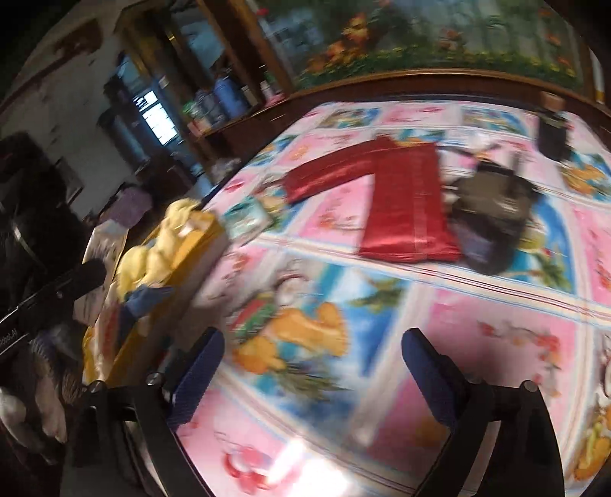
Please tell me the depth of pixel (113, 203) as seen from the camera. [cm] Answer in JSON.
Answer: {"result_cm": 253.1}
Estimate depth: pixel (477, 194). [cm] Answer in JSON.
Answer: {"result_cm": 11.9}
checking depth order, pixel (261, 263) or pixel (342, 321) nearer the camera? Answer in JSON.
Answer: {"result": "pixel (342, 321)"}
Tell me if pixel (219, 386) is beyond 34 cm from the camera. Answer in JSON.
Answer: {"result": false}
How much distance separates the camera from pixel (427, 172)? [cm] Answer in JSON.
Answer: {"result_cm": 20.0}
